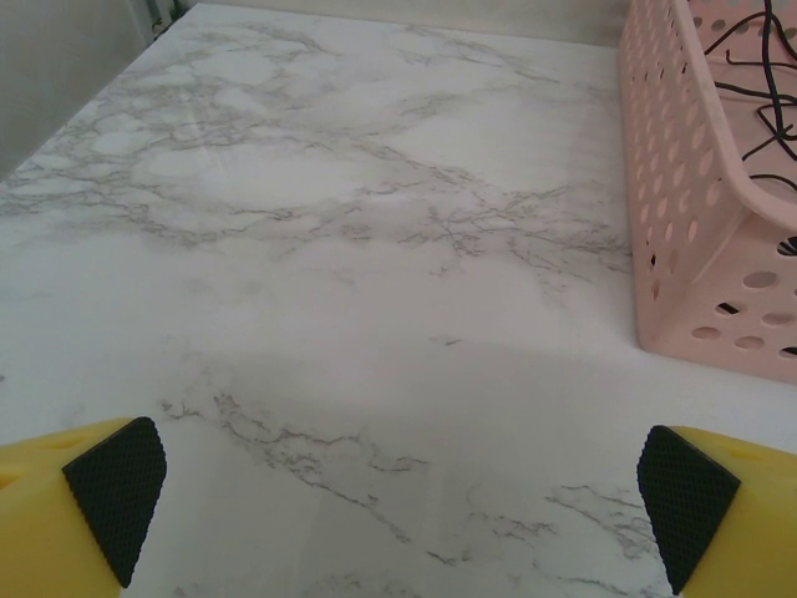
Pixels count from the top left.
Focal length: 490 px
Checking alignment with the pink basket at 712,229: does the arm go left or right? right
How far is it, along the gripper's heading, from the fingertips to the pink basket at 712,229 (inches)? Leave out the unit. 2.8
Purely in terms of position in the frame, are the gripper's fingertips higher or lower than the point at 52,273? lower
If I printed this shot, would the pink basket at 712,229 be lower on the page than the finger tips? no
